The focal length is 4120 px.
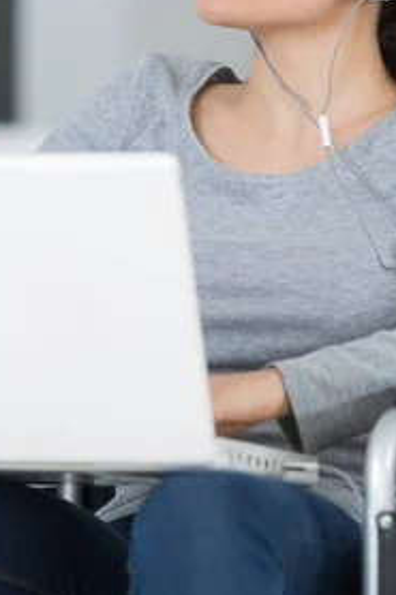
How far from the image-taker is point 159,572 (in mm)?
2518

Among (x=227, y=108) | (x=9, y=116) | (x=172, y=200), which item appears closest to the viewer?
(x=172, y=200)

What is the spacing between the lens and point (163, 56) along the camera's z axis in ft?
11.9

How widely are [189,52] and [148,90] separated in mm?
4294

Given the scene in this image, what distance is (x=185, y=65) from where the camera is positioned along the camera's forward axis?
3.61 meters

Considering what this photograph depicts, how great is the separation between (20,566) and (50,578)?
0.04m

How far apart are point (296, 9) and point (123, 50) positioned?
458 cm

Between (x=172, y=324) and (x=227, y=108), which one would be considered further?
(x=227, y=108)

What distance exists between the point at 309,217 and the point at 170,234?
2.77 feet

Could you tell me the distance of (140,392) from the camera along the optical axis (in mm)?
2458

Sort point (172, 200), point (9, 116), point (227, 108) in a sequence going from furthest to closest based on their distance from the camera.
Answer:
1. point (9, 116)
2. point (227, 108)
3. point (172, 200)

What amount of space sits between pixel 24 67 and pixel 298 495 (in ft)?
17.1

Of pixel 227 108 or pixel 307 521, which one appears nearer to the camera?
pixel 307 521

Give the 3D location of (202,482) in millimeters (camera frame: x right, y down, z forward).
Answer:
(3, 115, 2547)

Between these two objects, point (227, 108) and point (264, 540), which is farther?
point (227, 108)

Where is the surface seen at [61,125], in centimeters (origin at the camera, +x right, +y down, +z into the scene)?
(-12, -15, 356)

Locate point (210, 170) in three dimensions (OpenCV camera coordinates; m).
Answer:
(0.01, -0.10, 3.36)

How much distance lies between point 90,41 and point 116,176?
18.2 ft

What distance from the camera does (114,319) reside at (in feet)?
8.09

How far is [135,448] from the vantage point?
2489mm

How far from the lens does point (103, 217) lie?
2.44 metres

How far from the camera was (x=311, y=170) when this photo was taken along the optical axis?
130 inches

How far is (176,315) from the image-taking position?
8.00 ft
